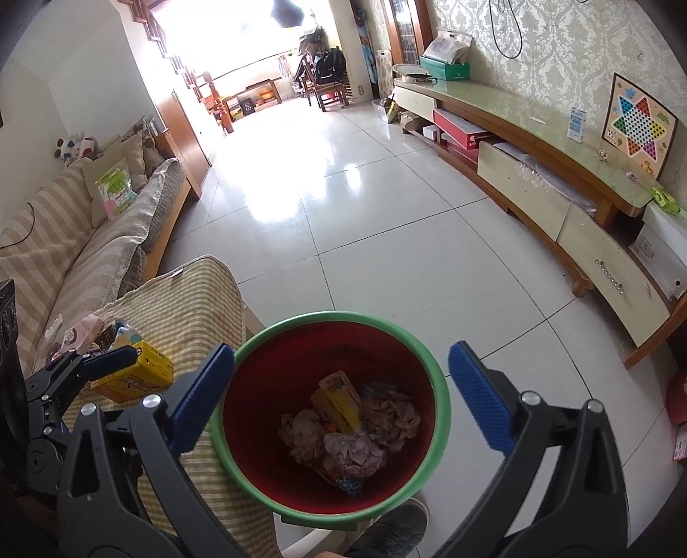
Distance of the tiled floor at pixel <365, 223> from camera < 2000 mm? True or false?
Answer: true
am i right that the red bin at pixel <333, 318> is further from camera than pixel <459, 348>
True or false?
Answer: true
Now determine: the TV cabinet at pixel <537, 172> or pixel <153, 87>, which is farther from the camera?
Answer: pixel <153, 87>
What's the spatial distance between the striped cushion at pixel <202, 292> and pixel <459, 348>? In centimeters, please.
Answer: 35.7 cm
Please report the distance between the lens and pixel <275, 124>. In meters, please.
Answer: 2.605 m
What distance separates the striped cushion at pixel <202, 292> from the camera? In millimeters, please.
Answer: 349 mm
